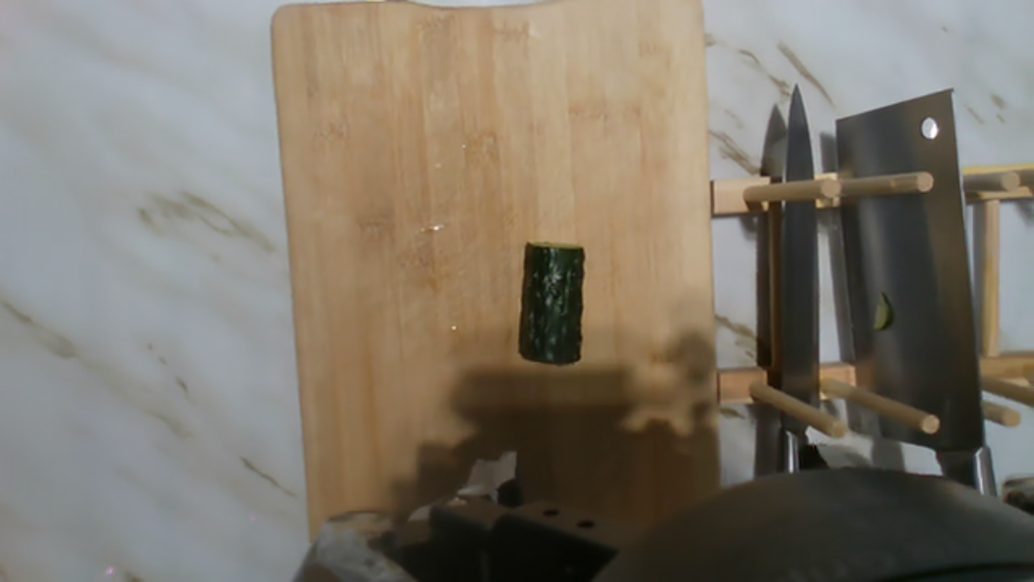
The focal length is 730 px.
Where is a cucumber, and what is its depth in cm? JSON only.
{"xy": [554, 261], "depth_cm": 37.9}
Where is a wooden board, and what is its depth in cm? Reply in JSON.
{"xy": [493, 128], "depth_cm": 40.2}
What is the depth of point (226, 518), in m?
0.42
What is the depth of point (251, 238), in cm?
41.3
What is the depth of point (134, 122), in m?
0.40
